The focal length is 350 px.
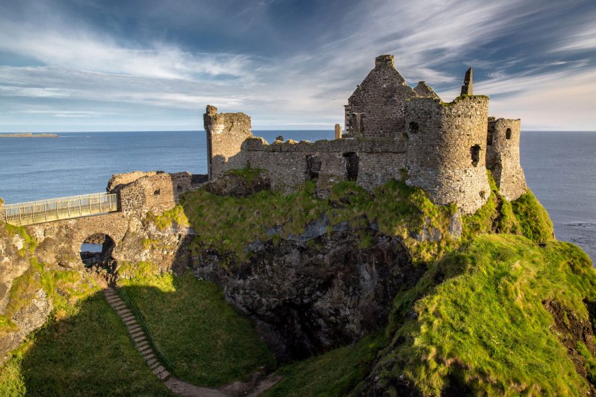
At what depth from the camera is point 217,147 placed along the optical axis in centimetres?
3284

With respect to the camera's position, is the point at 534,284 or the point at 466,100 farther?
the point at 466,100

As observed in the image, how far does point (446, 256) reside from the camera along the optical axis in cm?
1800

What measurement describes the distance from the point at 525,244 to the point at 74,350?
27450 millimetres

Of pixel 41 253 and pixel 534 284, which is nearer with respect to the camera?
pixel 534 284

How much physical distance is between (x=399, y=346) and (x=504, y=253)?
26.2 ft

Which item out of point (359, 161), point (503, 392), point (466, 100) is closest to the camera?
point (503, 392)

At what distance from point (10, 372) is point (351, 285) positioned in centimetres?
2075

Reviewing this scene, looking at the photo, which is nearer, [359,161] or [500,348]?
[500,348]

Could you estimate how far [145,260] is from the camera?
2870 cm

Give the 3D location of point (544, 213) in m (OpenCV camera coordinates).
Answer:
(18.48, 1.12, 26.59)

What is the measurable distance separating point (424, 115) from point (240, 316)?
796 inches

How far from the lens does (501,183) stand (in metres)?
25.2

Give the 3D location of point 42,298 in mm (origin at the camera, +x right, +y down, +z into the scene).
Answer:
(-16545, 6485, 22891)

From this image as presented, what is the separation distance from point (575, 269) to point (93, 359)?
89.3ft

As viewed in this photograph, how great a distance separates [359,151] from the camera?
2636 cm

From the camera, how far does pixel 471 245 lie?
60.2ft

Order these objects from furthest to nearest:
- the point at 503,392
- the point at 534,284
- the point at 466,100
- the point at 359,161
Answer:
the point at 359,161, the point at 466,100, the point at 534,284, the point at 503,392

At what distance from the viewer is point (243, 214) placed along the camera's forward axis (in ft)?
102

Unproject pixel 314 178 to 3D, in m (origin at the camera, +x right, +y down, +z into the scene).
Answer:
(1.39, -1.68, 30.38)

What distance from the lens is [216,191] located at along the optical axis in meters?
32.6

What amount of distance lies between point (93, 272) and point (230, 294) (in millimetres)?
10437

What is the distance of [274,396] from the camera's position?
20.7 m
